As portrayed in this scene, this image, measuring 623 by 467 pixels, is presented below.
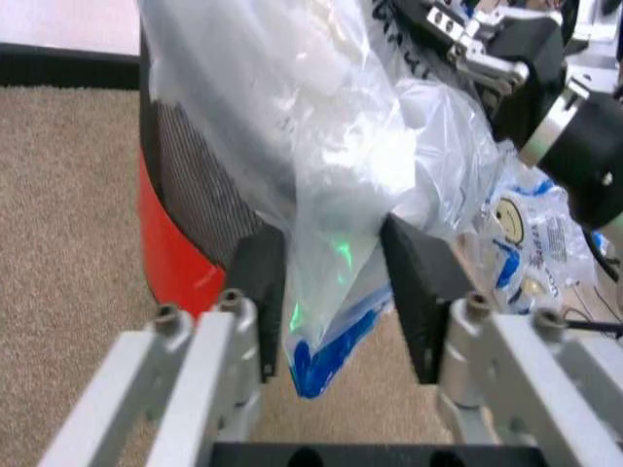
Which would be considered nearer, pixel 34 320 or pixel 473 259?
pixel 34 320

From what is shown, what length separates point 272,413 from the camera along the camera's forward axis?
454 millimetres

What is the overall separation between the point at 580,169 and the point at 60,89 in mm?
618

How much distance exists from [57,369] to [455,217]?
0.419 meters

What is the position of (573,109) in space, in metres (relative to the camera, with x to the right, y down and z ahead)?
(0.169, -0.061, 0.200)

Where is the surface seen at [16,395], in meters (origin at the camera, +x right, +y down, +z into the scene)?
(-0.302, 0.123, 0.323)

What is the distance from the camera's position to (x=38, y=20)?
395mm

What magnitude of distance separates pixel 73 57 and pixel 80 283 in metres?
0.247

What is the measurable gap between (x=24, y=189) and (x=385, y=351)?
1.956ft

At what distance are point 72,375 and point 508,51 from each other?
1.550 ft

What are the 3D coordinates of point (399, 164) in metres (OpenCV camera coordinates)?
(0.034, -0.020, 0.118)

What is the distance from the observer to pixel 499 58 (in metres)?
0.205

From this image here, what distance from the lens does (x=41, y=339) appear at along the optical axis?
1.150ft

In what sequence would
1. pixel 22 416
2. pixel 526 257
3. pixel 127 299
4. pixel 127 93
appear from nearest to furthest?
pixel 22 416 → pixel 127 299 → pixel 127 93 → pixel 526 257

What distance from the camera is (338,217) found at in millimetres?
121

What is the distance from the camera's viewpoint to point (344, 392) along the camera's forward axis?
20.92 inches

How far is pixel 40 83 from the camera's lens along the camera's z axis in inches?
17.49

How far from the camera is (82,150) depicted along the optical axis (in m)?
0.450

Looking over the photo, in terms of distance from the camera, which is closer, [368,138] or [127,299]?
[368,138]

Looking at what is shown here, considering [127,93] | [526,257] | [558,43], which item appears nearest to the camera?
[558,43]

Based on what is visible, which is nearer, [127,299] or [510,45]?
[510,45]

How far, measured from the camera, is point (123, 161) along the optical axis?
47.9 centimetres

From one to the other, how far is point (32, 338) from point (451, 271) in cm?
43.7
